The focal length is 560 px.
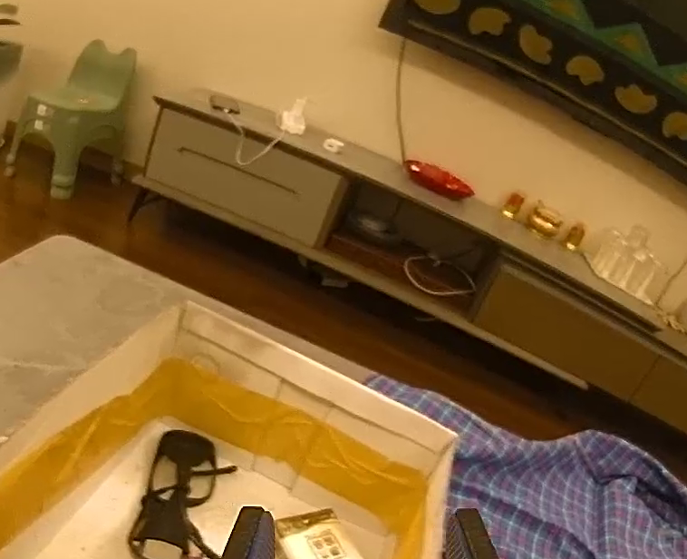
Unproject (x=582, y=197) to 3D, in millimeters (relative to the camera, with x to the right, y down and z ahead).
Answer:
(794, -299, 1757)

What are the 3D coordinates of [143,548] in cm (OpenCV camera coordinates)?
(-12.7, 16.3, 30.3)

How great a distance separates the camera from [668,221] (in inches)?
67.21

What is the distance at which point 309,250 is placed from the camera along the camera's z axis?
1.66 meters

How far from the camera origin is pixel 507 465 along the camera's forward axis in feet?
1.76

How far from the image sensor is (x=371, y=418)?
387 millimetres

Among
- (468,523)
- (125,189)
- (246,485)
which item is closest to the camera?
(468,523)

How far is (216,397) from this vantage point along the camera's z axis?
41.7 cm

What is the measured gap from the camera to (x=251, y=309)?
1.60 meters

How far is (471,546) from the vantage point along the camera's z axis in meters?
0.10

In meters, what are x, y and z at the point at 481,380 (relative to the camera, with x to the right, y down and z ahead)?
(0.434, 0.310, 1.699)

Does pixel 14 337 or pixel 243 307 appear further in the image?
pixel 243 307

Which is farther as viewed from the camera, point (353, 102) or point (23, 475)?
point (353, 102)

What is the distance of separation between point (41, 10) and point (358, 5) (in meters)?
1.30

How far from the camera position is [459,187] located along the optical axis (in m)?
1.71

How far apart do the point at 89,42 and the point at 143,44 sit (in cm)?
25.6

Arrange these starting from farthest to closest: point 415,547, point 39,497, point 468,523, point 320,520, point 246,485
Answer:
point 246,485
point 320,520
point 415,547
point 39,497
point 468,523

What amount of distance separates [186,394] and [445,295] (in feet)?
4.24

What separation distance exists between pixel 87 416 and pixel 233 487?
148 mm

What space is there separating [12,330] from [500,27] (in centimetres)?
155.4

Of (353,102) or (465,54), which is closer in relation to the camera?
(465,54)

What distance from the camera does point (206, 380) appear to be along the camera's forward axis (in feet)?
1.35

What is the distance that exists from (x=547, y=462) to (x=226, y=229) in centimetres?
163.3
